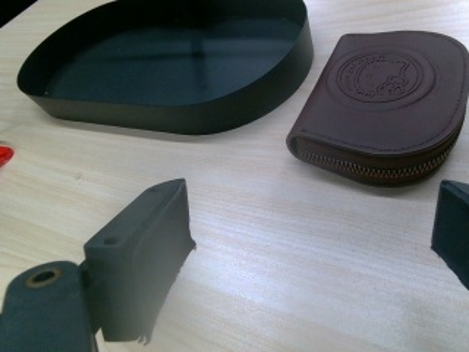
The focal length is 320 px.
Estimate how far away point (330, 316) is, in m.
0.142
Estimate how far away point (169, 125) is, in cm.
23.3
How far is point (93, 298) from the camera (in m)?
0.065
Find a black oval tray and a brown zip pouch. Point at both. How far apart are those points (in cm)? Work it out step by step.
Black oval tray: at (178, 66), depth ~ 29.2 cm
Brown zip pouch: at (374, 132), depth ~ 16.2 cm
Offset in the image plane ~ 16.3 cm
Depth offset = 29.2 - 16.2 = 13.0 cm
Straight-line distance = sqrt(offset in the image plane**2 + depth offset**2) = sqrt(16.3**2 + 13.0**2) = 20.8 cm
